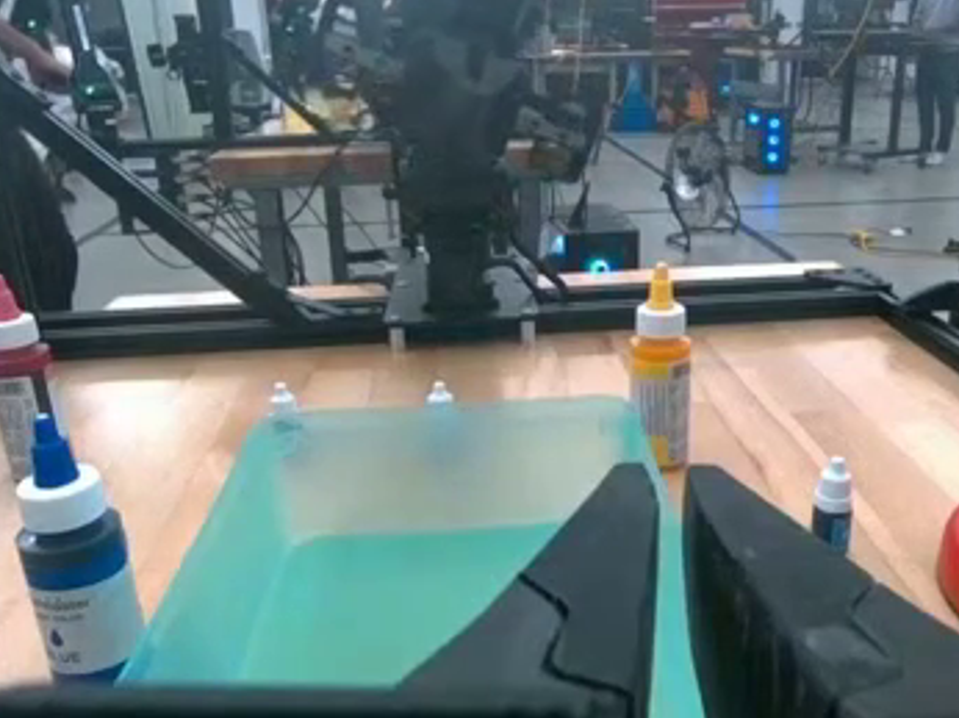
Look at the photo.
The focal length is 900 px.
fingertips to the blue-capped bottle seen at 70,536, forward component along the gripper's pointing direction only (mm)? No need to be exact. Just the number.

147

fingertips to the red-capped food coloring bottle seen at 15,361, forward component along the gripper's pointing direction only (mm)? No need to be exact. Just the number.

254

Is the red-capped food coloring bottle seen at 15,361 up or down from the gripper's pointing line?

down

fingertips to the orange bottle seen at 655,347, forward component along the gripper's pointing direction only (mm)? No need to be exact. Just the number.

380

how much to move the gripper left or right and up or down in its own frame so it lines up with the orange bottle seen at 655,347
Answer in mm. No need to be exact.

right: 31 / down: 103

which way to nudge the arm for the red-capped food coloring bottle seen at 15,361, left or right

left

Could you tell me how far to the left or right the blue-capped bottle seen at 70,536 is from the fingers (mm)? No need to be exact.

left: 169

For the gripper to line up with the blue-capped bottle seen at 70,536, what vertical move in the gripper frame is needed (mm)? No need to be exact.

down: 87

